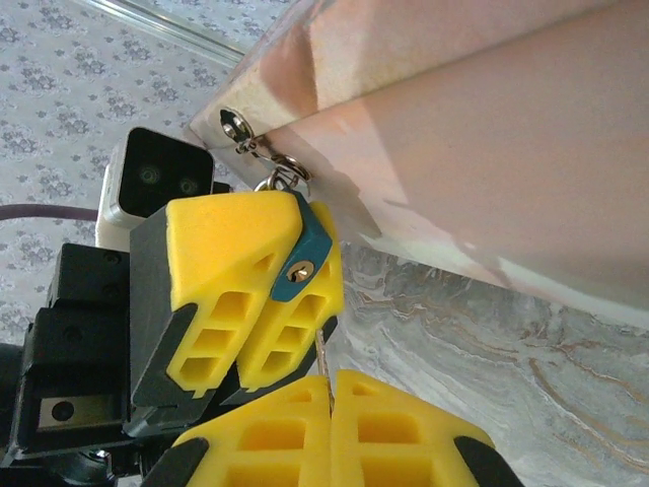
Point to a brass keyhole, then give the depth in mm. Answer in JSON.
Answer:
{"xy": [299, 269], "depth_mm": 110}

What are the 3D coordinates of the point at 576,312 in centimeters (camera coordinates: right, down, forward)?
(10.1, 2.8, 15.8)

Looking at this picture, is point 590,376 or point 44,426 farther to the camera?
point 590,376

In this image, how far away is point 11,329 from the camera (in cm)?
63.7

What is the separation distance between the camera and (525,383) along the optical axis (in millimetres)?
171

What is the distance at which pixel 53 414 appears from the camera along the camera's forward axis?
121 mm

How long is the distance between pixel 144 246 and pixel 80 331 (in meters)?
0.040

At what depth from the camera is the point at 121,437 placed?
129mm

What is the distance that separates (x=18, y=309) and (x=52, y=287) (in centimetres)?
65.3

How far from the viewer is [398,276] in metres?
0.264

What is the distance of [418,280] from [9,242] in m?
0.701

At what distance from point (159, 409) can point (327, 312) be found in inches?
2.28

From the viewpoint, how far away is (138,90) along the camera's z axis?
74.8 centimetres

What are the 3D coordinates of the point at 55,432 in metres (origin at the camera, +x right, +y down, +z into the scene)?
(-0.082, 0.057, 0.119)

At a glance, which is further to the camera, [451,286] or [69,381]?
[451,286]

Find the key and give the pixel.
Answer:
(323, 360)

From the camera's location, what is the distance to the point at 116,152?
175mm

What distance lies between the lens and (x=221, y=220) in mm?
107

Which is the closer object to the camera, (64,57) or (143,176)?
(143,176)
